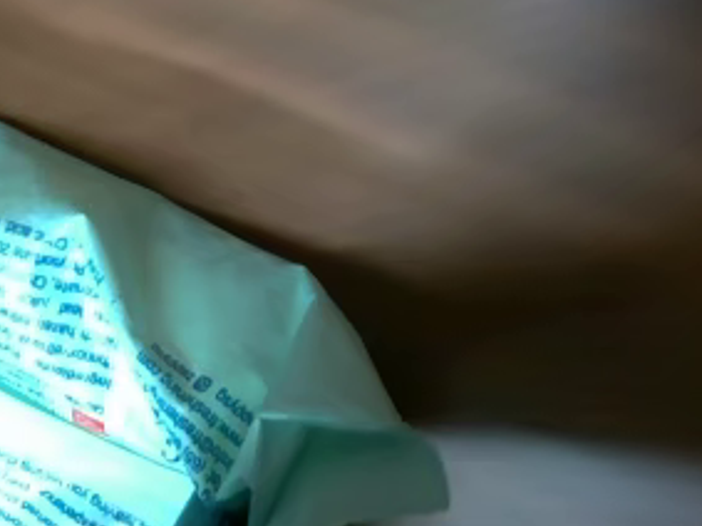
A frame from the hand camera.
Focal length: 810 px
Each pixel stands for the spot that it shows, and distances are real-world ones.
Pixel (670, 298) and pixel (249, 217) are 5 centimeters apart.
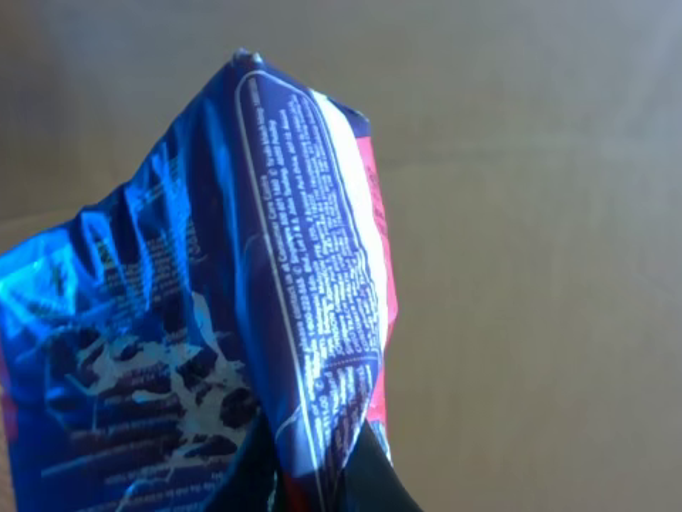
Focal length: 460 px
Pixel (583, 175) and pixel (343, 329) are 25 centimeters apart.
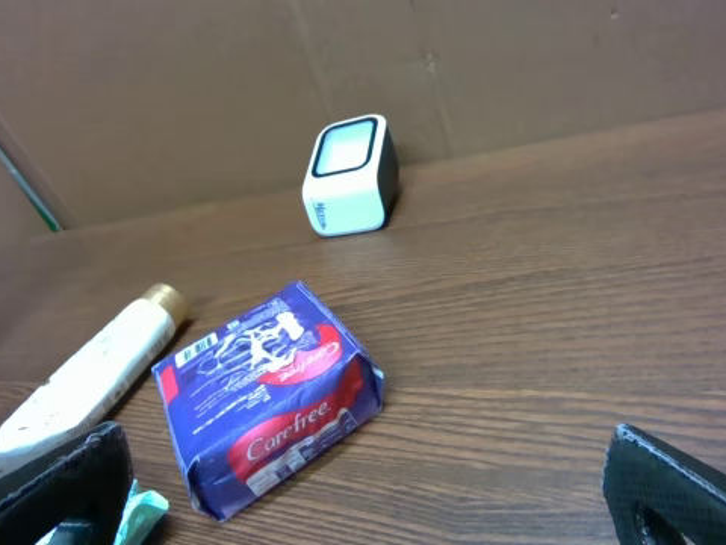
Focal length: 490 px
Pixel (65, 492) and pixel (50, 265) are 88 centimeters apart.
